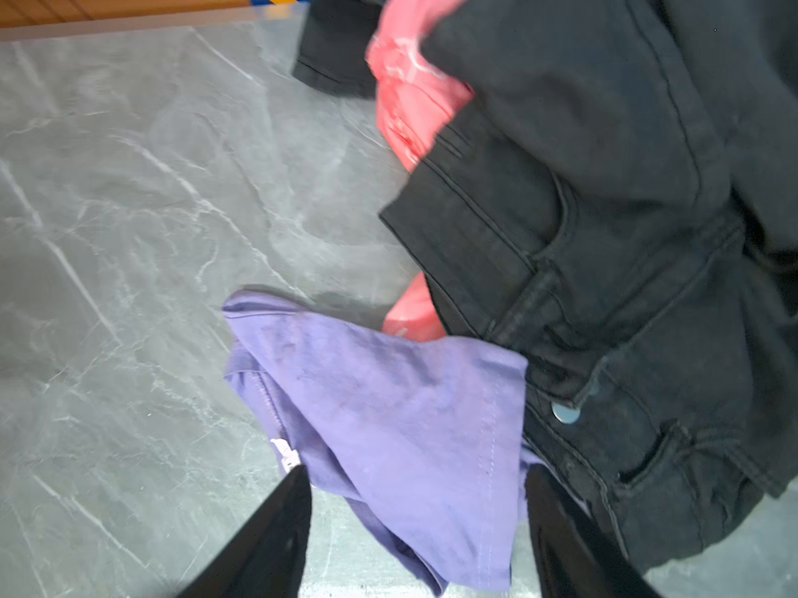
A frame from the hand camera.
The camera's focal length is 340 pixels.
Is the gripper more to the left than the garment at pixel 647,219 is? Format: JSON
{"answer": true}
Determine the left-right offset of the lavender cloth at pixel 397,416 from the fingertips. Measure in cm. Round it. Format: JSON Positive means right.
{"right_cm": -1}
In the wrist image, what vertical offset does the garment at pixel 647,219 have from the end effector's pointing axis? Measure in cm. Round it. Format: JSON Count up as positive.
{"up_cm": 3}
